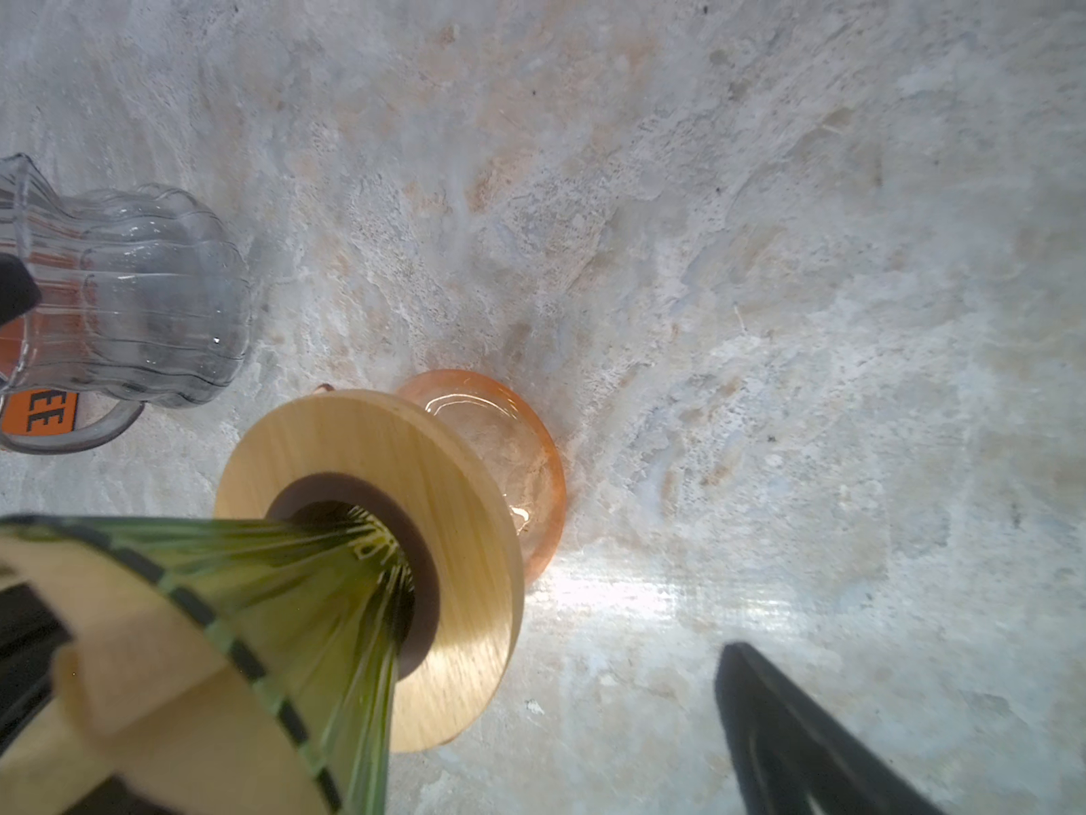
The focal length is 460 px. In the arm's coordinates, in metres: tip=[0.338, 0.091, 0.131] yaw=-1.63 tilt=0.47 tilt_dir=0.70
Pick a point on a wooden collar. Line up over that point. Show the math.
Wooden collar: at (339, 451)
Spot straight below the gripper: (529, 608)
Offset right in the picture ≈ -0.053 m
Offset up in the picture ≈ 0.035 m
Picture right, in the arm's axes = (cos(yaw), sin(yaw)) = (cos(-1.63), sin(-1.63)) = (-0.059, -0.998)
Picture up, in the arm's axes = (-sin(yaw), cos(yaw)) = (0.998, -0.059)
Move = offset right * picture right + offset up * picture up = -0.053 * (-0.059, -0.998) + 0.035 * (0.998, -0.059) = (0.038, 0.051) m
Goal = tip + move = (0.338, 0.091) + (0.038, 0.051) = (0.376, 0.142) m
Distance to move = sqrt(0.038^2 + 0.051^2) = 0.064 m
Lined up to begin with (within 0.02 m)? 0.064 >= 0.02, so no
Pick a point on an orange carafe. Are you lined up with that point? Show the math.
Orange carafe: at (509, 451)
Spot straight below the gripper: (529, 608)
Offset right in the picture ≈ -0.037 m
Offset up in the picture ≈ 0.015 m
Picture right, in the arm's axes = (cos(yaw), sin(yaw)) = (cos(-1.63), sin(-1.63)) = (-0.059, -0.998)
Picture up, in the arm's axes = (-sin(yaw), cos(yaw)) = (0.998, -0.059)
Move = offset right * picture right + offset up * picture up = -0.037 * (-0.059, -0.998) + 0.015 * (0.998, -0.059) = (0.017, 0.036) m
Goal = tip + move = (0.338, 0.091) + (0.017, 0.036) = (0.355, 0.127) m
Distance to move = sqrt(0.017^2 + 0.036^2) = 0.040 m
Lined up (within 0.02 m)? 0.040 >= 0.02, so no
